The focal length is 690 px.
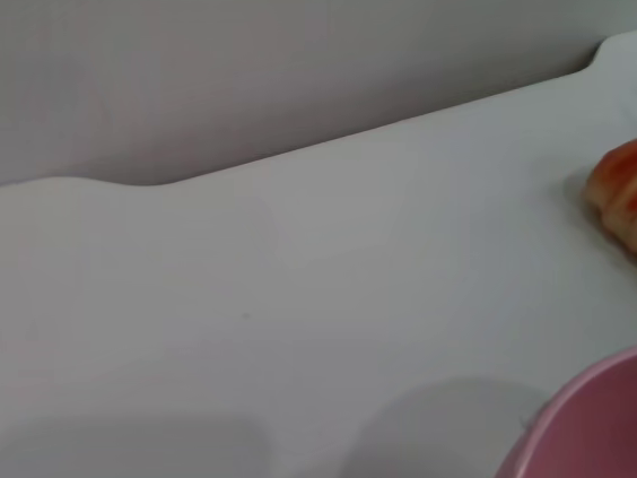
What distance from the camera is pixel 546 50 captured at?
0.481 m

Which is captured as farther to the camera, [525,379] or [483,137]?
[483,137]

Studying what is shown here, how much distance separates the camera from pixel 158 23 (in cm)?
30.4

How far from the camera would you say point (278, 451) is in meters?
0.273

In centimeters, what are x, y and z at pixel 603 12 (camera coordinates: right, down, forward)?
(19.4, -15.4, 48.3)

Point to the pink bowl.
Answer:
(593, 454)

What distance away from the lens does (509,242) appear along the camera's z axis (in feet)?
1.203

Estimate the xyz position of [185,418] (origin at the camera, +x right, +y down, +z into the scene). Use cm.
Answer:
(-5.3, 7.2, 27.5)

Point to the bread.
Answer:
(633, 199)

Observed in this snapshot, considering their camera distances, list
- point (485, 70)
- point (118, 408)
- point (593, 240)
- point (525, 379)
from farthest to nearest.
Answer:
point (485, 70), point (593, 240), point (525, 379), point (118, 408)

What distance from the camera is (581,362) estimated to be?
0.326 meters

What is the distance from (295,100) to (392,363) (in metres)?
0.162

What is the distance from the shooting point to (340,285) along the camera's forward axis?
12.99 inches

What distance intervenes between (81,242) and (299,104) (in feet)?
0.479

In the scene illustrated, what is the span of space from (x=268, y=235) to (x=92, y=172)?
0.317 ft

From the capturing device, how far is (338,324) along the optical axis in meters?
0.316

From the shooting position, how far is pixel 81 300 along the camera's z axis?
300 mm

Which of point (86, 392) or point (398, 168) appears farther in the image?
point (398, 168)

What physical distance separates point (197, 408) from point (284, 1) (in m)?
0.192
